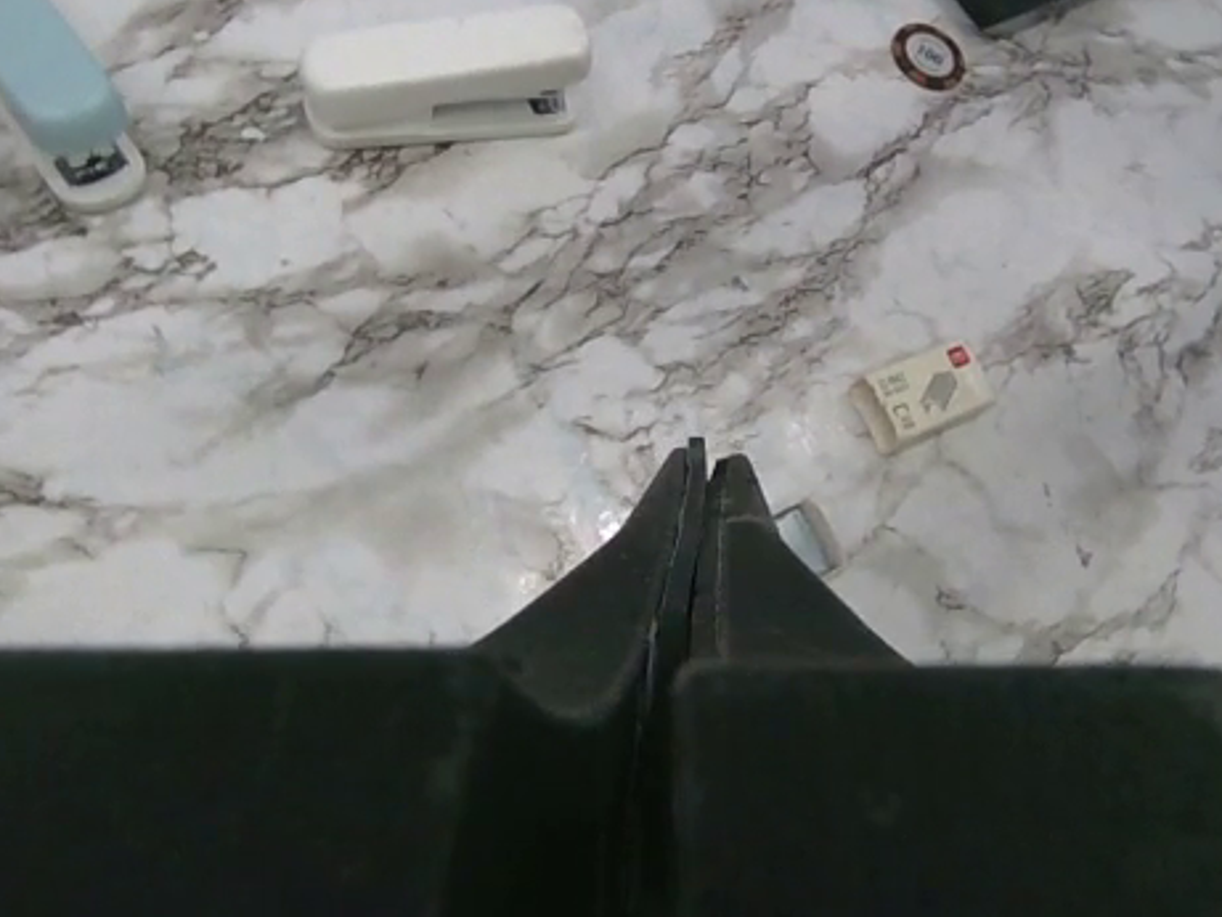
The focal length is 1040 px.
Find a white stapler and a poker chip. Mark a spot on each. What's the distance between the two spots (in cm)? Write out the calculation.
White stapler: at (478, 78), depth: about 38.0 cm
Poker chip: at (926, 56), depth: about 51.9 cm
Offset in the image plane: about 19.3 cm
Depth offset = 51.9 - 38.0 = 13.9 cm
Distance = sqrt(offset in the image plane^2 + depth offset^2) = sqrt(19.3^2 + 13.9^2) = 23.8 cm
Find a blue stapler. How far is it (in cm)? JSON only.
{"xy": [54, 91], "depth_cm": 31.6}
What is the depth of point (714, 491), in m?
0.128
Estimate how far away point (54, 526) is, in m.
0.312
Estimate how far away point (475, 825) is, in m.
0.038
